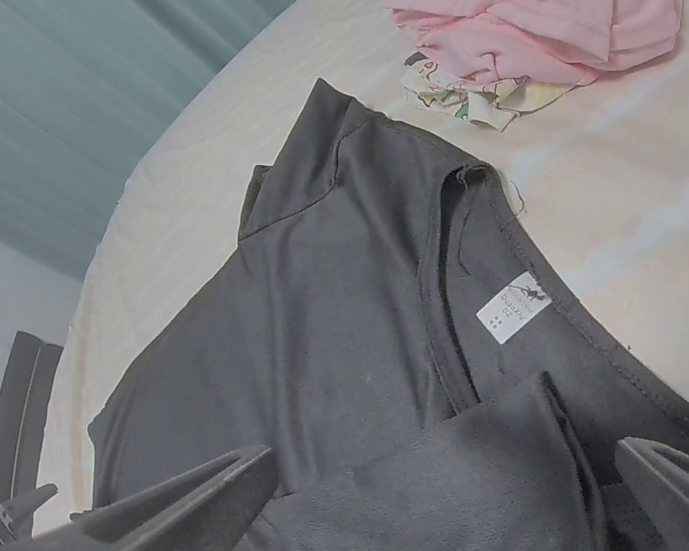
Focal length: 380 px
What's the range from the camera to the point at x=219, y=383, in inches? 12.0
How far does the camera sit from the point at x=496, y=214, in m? 0.186
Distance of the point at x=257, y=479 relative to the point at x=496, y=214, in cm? 16.4
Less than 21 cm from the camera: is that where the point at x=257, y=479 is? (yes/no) yes
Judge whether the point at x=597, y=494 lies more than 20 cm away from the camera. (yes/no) no
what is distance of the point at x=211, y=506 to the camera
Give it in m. 0.072
